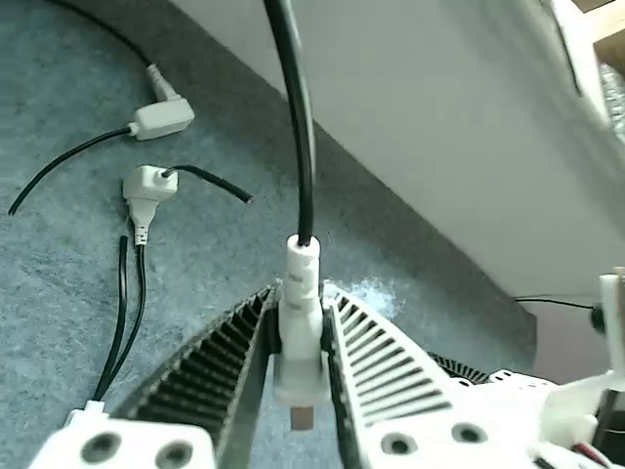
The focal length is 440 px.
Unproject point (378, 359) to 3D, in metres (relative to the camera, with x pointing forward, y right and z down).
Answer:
(0.101, 0.015, 0.028)

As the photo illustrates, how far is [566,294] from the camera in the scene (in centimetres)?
69.6

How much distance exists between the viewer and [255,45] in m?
0.470

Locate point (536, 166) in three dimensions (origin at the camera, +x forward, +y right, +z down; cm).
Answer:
(50.1, 25.3, -7.9)

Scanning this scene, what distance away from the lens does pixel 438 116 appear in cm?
47.7

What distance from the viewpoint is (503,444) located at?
0.241 ft

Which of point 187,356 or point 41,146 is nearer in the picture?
point 187,356

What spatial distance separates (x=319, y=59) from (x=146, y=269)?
0.879 feet

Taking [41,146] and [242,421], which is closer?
[242,421]

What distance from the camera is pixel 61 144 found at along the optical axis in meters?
0.366

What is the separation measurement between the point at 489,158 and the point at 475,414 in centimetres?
48.0

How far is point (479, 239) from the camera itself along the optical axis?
63.3 cm

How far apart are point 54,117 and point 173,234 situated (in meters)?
0.135

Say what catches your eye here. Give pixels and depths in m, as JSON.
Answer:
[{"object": "white plug", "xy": [300, 343], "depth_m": 0.124}]

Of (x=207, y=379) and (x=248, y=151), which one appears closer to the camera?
(x=207, y=379)

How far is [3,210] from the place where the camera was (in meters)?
0.325

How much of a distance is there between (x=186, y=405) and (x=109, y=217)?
32.7 centimetres

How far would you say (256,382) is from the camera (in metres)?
0.107
